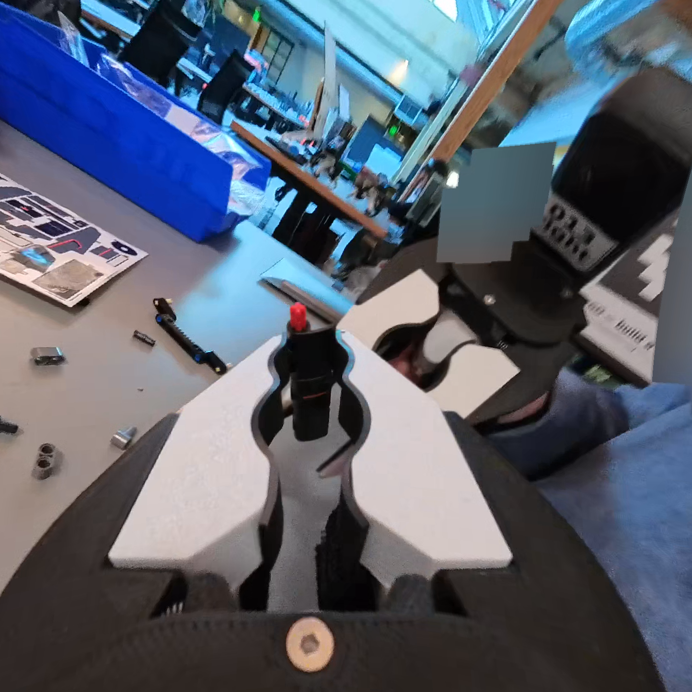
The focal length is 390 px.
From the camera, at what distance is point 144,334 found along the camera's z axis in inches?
10.84

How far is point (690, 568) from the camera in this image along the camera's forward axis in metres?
0.183

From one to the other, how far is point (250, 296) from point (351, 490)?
1.317 feet

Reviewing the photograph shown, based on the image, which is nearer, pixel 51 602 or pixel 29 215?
pixel 51 602

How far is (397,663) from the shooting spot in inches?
1.77

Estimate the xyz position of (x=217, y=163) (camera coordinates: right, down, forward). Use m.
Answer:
(-0.144, -0.197, 0.429)

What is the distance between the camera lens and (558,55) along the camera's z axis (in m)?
5.362

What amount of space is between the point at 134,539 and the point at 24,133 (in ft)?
1.855

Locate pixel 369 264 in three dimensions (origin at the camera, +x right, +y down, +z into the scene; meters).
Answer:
(0.096, -0.385, 1.950)

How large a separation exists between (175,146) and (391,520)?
1.559ft

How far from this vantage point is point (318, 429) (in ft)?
0.536

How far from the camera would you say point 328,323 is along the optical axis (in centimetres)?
53.0

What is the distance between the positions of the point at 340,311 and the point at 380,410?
45.5 cm

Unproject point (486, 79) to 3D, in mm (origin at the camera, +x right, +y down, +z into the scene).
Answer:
(1134, -2211, 3573)

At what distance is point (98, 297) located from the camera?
0.286 metres

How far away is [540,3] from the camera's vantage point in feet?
11.049

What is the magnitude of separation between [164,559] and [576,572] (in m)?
0.066

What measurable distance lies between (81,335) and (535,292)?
0.896 ft

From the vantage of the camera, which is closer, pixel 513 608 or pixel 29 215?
pixel 513 608

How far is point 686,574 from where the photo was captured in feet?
0.594
